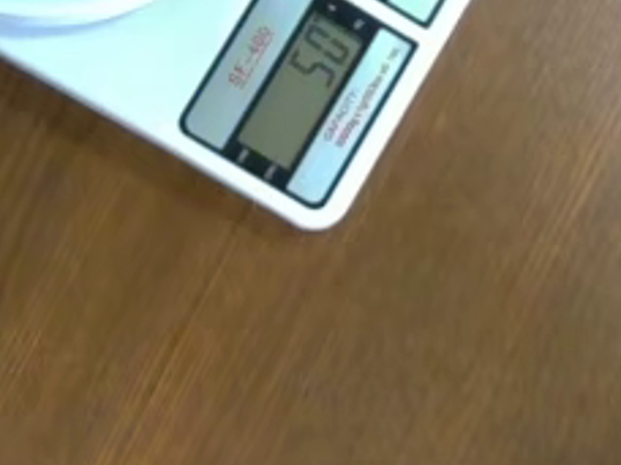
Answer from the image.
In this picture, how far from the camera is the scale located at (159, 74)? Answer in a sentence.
I'd estimate 11.8 inches.
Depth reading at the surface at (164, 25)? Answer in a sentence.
It's roughly 11.9 inches from the lens.
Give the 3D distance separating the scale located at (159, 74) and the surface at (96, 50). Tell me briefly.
Roughly 0.9 inches in a straight line.
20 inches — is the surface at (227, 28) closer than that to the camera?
yep
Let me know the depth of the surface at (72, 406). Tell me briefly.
Somewhere near 12.0 inches.
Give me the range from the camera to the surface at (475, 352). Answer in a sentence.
It's about 11.9 inches away.
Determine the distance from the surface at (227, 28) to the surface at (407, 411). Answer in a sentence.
I'd say 5.6 inches.
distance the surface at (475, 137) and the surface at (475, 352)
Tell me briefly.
Roughly 3.0 inches in a straight line.
